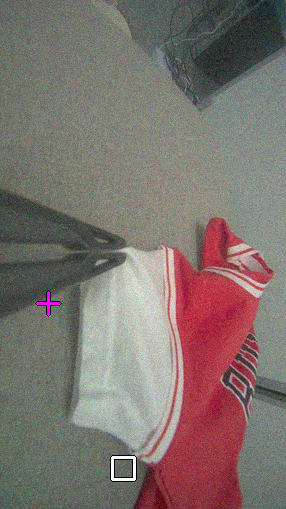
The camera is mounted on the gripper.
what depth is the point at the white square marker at 13.7 centimeters
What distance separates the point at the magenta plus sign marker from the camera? 12.2 centimeters
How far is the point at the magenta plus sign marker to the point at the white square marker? 13.7 centimeters
